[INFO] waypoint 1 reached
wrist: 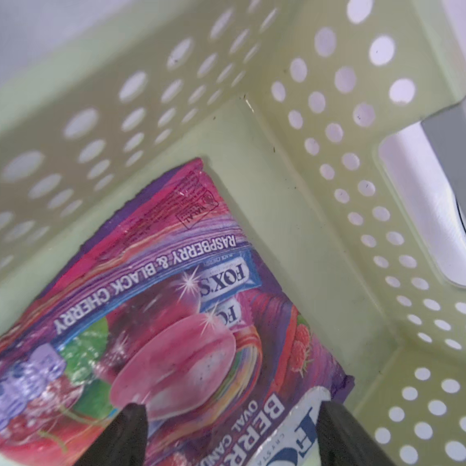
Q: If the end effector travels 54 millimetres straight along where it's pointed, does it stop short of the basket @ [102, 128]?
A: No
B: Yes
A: A
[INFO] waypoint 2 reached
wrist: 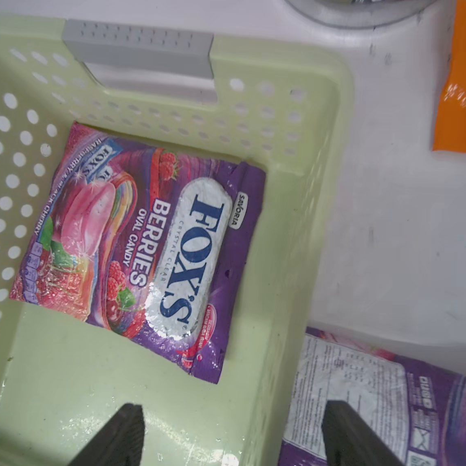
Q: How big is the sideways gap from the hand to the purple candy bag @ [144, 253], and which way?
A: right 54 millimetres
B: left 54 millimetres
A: B
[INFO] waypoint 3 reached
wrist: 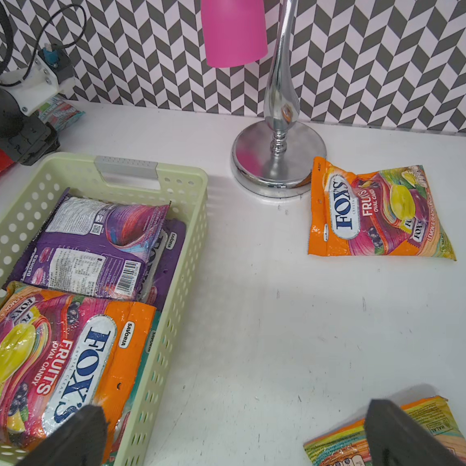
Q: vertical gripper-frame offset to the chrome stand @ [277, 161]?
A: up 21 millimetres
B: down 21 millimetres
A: A
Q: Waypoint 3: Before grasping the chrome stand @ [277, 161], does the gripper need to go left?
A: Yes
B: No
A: B
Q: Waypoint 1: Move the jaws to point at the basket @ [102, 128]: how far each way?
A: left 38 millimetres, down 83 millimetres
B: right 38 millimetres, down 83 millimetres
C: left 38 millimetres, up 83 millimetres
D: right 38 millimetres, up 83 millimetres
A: C
